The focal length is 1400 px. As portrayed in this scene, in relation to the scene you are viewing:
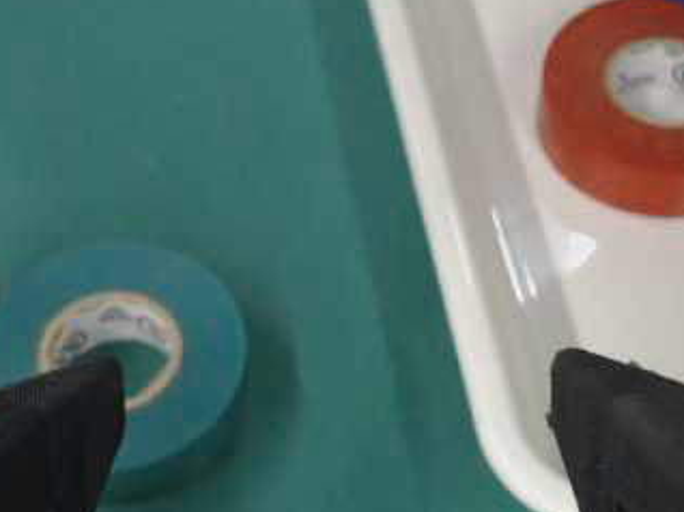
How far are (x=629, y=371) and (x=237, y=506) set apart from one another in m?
0.232

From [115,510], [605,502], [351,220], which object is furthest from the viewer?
[351,220]

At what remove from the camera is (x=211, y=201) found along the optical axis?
41.9 centimetres

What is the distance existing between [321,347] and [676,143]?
11.8 cm

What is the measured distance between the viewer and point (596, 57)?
1.395 feet

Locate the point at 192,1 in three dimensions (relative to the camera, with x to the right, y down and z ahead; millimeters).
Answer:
(-50, -84, 470)

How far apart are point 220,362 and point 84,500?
0.212 metres

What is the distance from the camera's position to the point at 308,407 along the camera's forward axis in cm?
37.6

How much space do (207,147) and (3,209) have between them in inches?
2.53

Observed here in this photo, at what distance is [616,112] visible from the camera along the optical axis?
0.412 meters

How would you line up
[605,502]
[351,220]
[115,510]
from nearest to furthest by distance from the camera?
[605,502]
[115,510]
[351,220]

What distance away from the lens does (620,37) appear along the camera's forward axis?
1.410ft

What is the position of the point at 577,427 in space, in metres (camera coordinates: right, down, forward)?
(0.024, 0.018, 0.143)

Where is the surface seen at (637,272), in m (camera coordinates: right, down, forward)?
(0.085, 0.005, 0.404)

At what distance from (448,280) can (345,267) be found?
5.8 centimetres

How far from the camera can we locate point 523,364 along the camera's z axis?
0.383 metres

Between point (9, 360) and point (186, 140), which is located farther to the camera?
point (186, 140)

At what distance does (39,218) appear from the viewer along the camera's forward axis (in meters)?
0.414

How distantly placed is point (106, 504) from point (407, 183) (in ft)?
0.441

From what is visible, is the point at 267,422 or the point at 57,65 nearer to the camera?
the point at 267,422

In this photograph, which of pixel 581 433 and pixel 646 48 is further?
pixel 646 48

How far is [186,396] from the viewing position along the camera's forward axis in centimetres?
35.9

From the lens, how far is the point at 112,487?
0.351 metres
